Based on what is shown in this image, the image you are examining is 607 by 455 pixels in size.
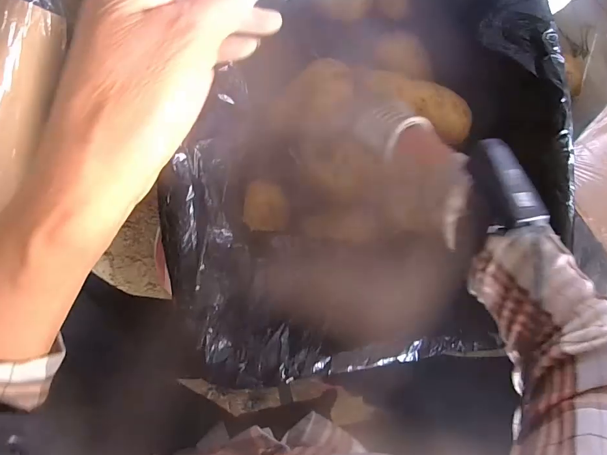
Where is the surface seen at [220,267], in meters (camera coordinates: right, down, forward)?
(-0.061, 0.029, 0.292)

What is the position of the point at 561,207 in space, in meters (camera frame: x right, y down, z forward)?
(0.243, -0.025, 0.318)

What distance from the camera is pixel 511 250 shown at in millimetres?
265

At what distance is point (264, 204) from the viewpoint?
0.509 meters

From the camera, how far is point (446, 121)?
0.424m

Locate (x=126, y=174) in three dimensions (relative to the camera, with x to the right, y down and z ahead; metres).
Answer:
(-0.053, -0.017, 0.113)

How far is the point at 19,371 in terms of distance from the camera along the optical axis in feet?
0.411

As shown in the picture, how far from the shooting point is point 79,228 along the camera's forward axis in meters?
0.113

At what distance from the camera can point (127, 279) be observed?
1.817 feet

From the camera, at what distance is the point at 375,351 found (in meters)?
0.305

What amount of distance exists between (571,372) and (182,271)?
0.906ft

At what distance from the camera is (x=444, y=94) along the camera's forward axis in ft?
1.390

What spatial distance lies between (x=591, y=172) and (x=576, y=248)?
0.292 ft

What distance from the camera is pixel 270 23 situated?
183 millimetres
